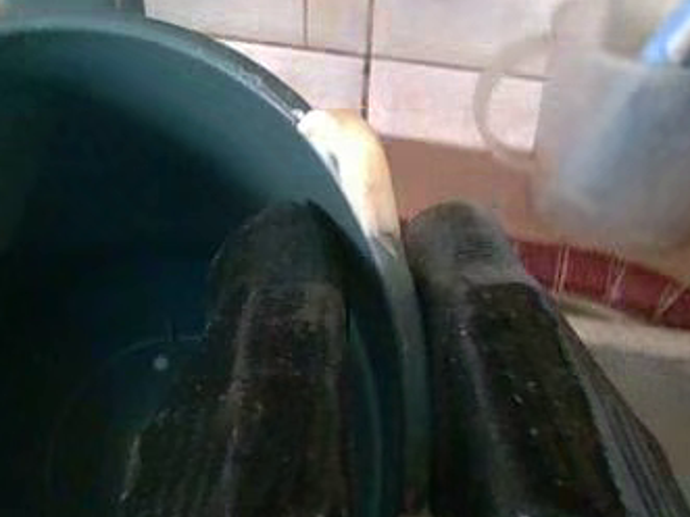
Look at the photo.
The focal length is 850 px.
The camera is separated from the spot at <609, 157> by 30.0 cm.
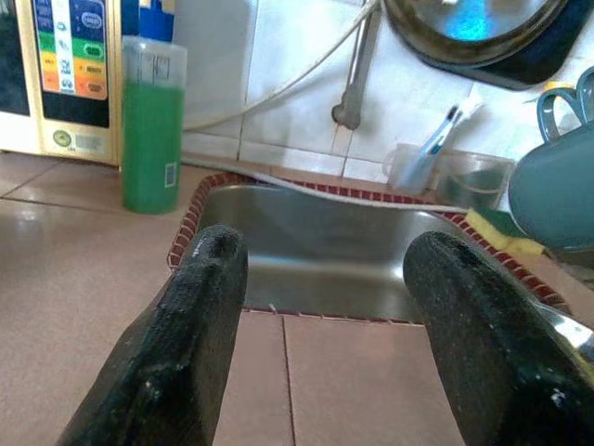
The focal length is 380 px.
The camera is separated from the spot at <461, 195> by 60.4 cm.
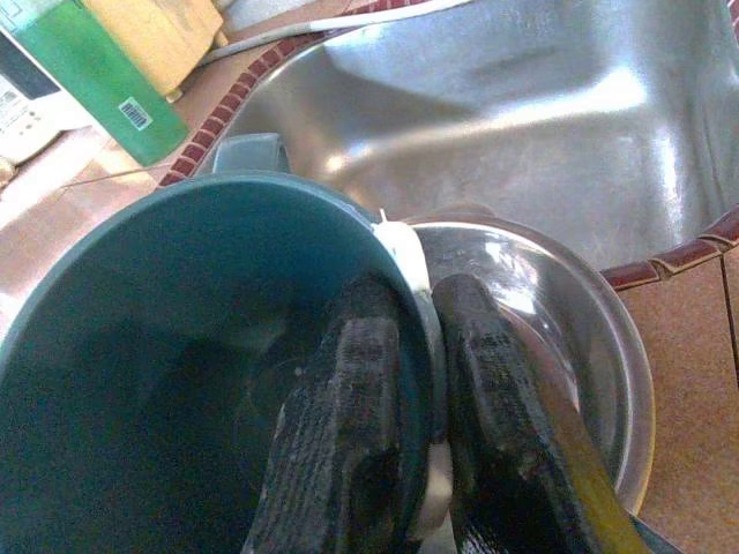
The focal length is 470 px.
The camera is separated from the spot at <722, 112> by 25.0 cm.
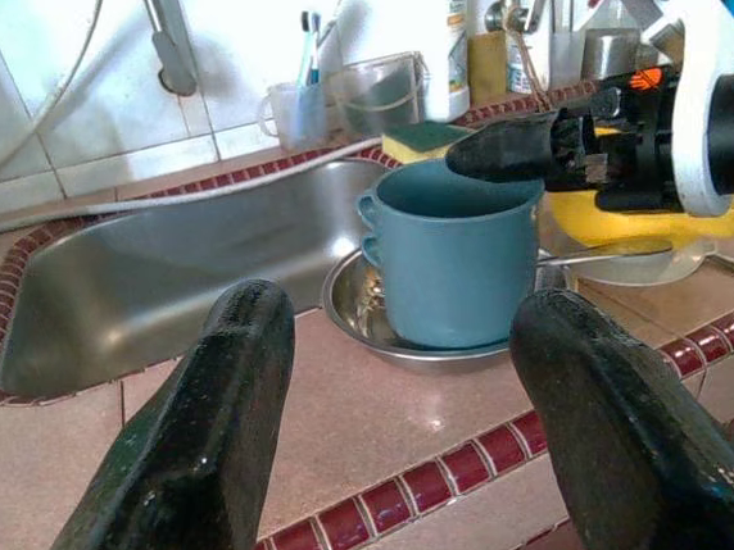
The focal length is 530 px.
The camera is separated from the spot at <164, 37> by 53.9 cm.
